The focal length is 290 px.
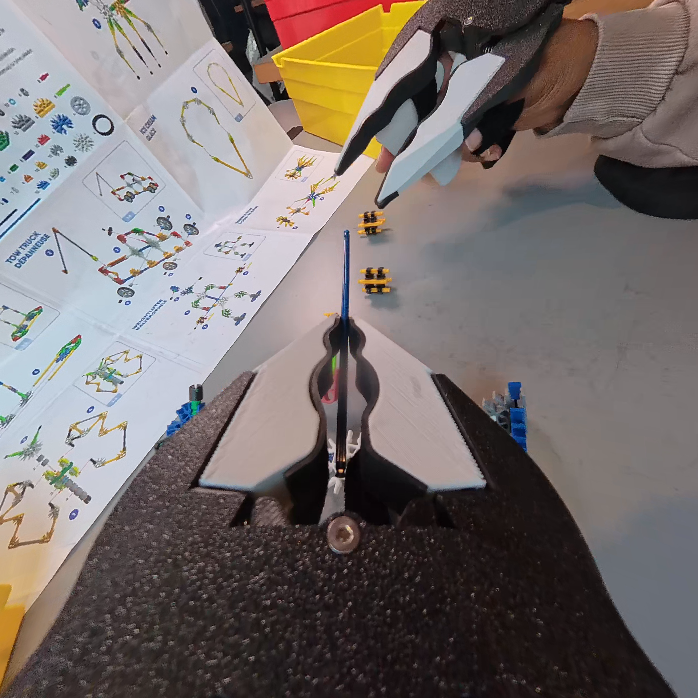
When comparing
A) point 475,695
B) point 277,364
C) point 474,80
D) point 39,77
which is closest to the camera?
point 475,695

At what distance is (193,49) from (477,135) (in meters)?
0.380

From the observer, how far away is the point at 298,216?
0.370 m

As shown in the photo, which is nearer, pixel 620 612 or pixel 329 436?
pixel 620 612

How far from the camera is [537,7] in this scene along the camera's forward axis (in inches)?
6.41

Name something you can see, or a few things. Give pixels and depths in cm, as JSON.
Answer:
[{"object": "red bin", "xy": [321, 15], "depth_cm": 53.9}, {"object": "large white instruction sheet", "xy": [132, 245], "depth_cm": 34.4}, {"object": "thin blue rod", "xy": [346, 272], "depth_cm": 15.4}]

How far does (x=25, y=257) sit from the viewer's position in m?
0.272

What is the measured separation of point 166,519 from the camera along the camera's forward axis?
0.058m

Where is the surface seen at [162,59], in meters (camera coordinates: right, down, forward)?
(-0.209, -0.324, 0.328)

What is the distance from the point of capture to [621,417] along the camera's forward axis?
167 millimetres

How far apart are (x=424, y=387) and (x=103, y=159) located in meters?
0.398

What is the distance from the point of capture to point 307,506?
17.4 centimetres

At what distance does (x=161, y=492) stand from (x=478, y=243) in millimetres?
293

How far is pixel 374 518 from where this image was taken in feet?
0.540

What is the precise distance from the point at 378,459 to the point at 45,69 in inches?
16.62

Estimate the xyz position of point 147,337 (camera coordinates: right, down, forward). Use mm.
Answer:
(-207, -12, 301)

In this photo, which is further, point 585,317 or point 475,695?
point 585,317

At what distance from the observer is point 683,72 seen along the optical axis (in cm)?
20.3
